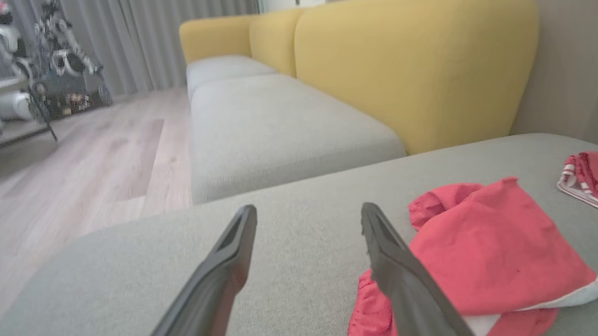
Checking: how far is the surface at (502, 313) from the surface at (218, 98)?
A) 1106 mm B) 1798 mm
A)
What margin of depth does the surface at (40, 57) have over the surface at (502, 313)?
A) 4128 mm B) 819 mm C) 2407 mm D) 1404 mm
C)
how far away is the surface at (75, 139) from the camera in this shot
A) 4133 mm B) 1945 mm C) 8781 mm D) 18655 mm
B)
